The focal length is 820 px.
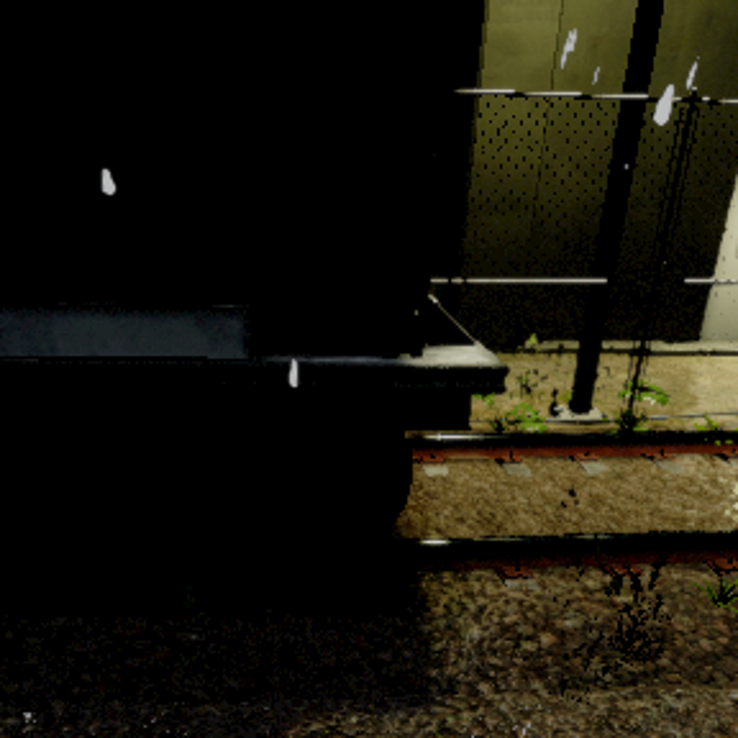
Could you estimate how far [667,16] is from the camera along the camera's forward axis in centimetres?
1235

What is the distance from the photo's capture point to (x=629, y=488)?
6.88 m

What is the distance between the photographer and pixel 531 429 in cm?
827

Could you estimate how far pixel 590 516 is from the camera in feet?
20.5

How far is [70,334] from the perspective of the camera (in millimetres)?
4159

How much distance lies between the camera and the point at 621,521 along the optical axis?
6202 millimetres

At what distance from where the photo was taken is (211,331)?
4277 mm

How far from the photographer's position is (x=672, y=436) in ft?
25.2

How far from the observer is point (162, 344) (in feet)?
13.8
